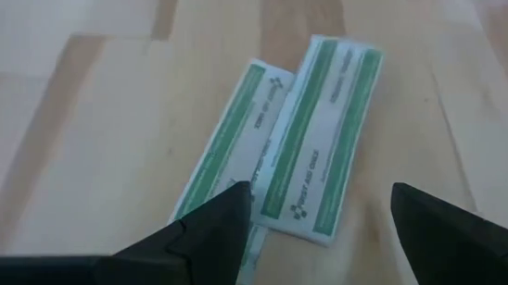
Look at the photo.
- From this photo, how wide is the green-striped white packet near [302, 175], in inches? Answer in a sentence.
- The width of the green-striped white packet near [302, 175] is 1.4 inches.
